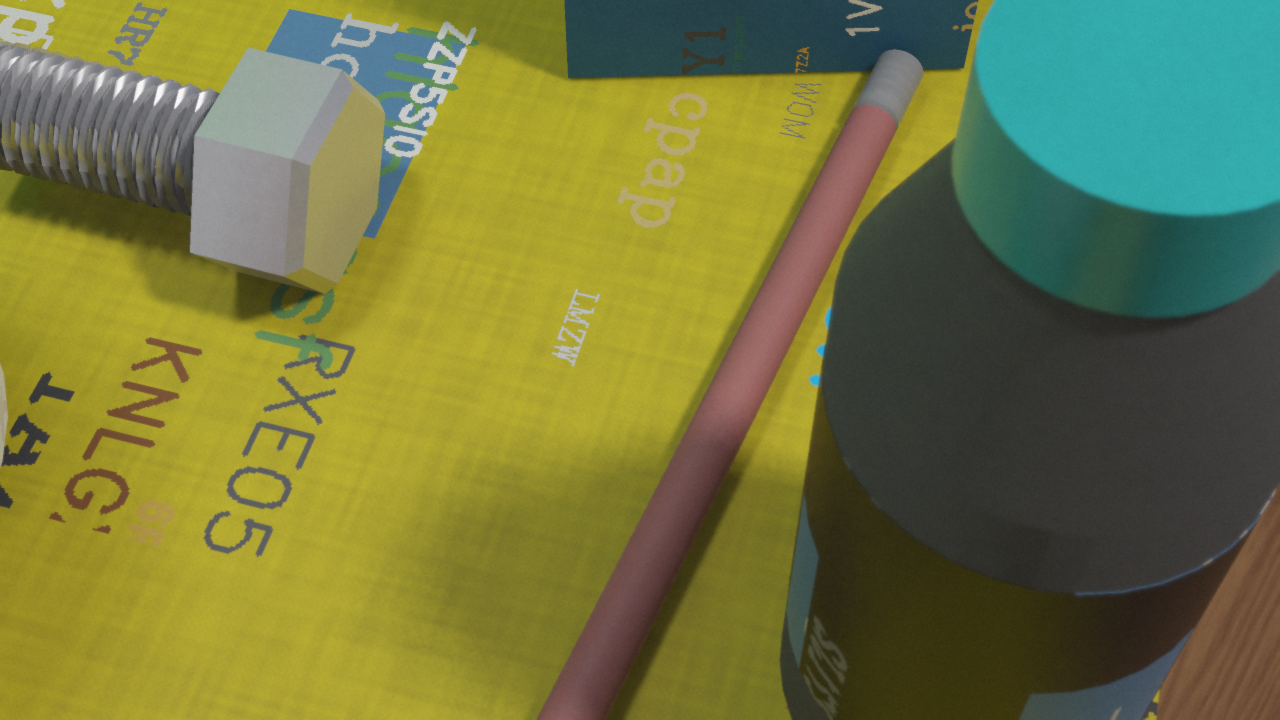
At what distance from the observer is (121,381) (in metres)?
0.258

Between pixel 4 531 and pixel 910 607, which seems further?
pixel 4 531

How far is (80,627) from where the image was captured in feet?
0.772

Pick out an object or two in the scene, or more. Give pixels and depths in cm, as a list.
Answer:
- bolt [221,161]: 24.5 cm

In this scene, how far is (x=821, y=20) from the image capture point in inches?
11.16

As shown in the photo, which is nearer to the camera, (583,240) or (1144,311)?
(1144,311)

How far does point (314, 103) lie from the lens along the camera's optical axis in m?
0.248

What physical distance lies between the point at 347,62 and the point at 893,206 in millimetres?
154

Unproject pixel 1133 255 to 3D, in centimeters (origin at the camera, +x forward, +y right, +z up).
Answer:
(13.6, 3.9, 0.8)

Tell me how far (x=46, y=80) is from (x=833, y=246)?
121 mm

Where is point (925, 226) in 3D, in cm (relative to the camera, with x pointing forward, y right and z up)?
(15.6, 2.6, 1.2)

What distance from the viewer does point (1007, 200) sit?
14.0cm

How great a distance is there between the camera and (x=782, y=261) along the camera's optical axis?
0.262m

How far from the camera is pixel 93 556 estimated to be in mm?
241

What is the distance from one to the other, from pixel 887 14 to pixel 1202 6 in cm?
14.2

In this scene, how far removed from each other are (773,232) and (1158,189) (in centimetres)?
14.3

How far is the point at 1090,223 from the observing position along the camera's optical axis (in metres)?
0.135

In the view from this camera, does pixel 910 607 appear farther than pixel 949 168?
Yes
